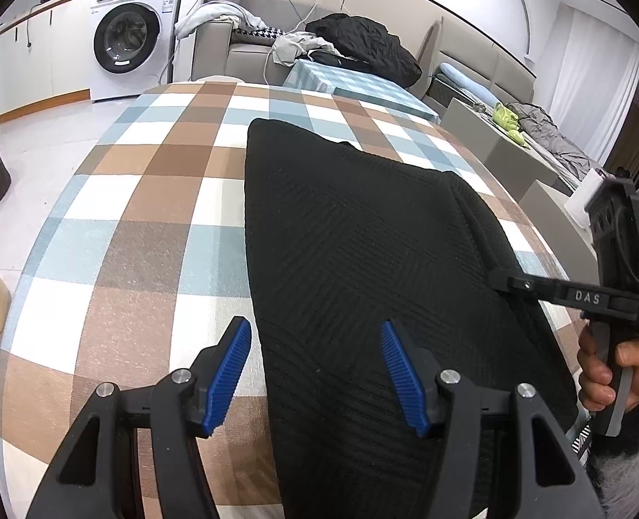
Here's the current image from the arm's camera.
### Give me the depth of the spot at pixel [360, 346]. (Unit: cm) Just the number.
18

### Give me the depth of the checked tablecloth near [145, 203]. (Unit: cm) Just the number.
22

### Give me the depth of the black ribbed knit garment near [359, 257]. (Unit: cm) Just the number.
23

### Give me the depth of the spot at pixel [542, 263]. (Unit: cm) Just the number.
37

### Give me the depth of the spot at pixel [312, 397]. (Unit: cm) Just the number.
15

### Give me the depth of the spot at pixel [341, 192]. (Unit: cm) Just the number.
28

